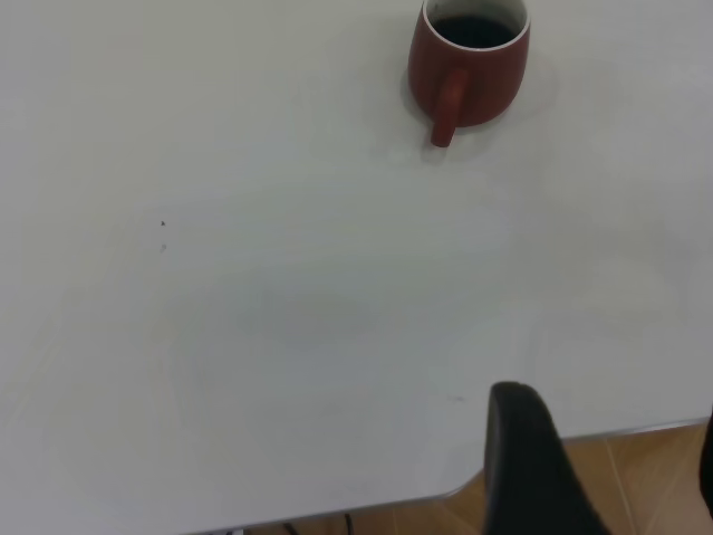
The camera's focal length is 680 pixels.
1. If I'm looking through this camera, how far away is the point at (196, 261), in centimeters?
Its depth is about 52.3 centimeters.
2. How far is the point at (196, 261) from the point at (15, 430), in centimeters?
Just about 16.7 centimeters.
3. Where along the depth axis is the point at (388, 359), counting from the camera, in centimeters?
48.6 centimeters, roughly.
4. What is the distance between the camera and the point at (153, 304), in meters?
It's about 0.508 meters away.
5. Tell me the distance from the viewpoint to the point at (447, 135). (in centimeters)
Roughly 54.6 centimeters.
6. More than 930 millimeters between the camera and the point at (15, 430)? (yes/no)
No
